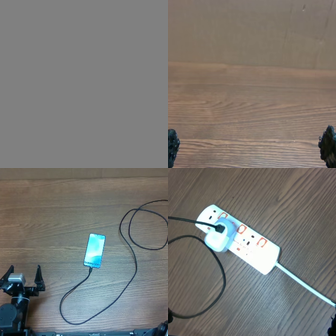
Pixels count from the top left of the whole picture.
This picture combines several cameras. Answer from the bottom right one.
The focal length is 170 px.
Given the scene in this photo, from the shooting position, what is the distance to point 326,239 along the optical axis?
1.186ft

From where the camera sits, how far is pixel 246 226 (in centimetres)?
38.1

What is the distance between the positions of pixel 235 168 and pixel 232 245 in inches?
7.73

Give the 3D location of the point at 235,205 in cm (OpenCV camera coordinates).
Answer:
(-3.9, -11.2, 41.4)

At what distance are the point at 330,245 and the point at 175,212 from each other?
0.382 m

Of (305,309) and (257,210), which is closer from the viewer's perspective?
(305,309)

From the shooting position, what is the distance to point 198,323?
0.409 meters

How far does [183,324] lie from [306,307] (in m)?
0.289

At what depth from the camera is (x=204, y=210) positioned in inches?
15.85

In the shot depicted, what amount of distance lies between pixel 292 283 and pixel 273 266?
5.9 centimetres

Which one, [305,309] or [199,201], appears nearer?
[305,309]

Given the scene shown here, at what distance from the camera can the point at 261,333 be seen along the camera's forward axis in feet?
1.230

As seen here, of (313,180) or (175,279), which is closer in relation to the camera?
(313,180)

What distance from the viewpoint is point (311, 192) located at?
0.377m

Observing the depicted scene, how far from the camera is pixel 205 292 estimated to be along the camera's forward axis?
412 millimetres

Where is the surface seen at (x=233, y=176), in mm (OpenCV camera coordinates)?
(-45, -183, 421)

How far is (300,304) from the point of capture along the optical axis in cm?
36.2

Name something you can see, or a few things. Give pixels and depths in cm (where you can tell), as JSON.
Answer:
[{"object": "strip", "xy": [253, 247], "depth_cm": 36.8}, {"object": "black cable", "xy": [183, 273]}, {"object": "pale plug", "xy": [217, 239], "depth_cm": 35.4}]
